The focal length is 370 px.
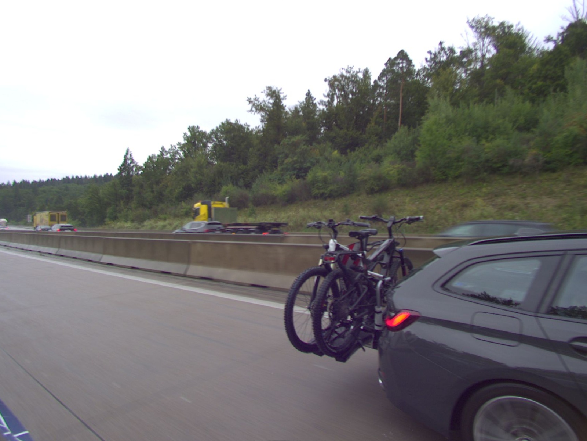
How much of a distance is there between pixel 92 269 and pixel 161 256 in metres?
3.54

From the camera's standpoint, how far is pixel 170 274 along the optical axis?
10794mm

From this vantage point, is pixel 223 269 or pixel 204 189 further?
pixel 204 189

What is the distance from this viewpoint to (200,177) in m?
78.6

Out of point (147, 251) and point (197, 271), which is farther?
point (147, 251)

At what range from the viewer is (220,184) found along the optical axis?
76.3m

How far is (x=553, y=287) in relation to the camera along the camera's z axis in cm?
201

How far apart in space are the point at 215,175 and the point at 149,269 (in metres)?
65.8

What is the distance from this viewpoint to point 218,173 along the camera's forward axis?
255 feet

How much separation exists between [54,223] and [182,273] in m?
66.1

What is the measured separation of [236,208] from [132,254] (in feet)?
52.0

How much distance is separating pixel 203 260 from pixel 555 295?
889 centimetres

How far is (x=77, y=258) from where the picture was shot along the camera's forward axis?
52.6ft

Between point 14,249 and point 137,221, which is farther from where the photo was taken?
point 137,221

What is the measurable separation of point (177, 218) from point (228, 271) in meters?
52.4

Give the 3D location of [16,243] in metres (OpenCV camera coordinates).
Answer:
(-19.53, 1.58, 25.08)

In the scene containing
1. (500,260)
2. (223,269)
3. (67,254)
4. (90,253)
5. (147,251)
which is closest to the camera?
(500,260)

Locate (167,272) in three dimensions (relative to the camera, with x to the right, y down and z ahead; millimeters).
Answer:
(-3862, 1544, 11023)

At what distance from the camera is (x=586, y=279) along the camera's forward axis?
9.68ft

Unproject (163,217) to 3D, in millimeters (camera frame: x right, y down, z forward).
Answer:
(-21377, -534, 59009)

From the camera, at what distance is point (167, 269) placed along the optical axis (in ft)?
36.2

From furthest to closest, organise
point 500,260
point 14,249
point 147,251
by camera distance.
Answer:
point 14,249 > point 147,251 > point 500,260

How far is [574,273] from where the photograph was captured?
3035mm
